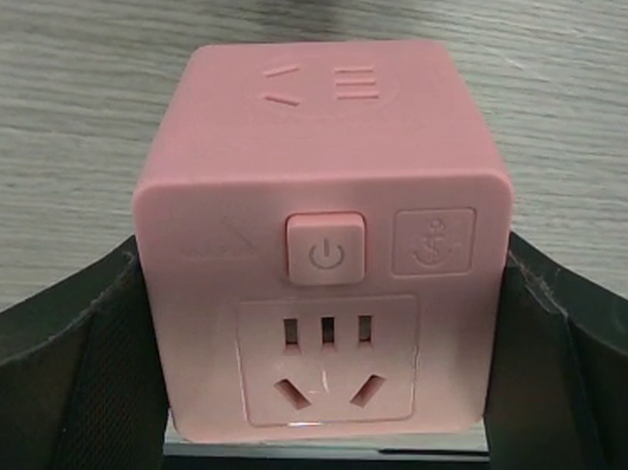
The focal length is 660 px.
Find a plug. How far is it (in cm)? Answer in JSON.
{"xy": [323, 203], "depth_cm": 9.9}
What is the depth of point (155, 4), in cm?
18.5
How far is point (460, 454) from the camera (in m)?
0.288
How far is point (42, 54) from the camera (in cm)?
18.7
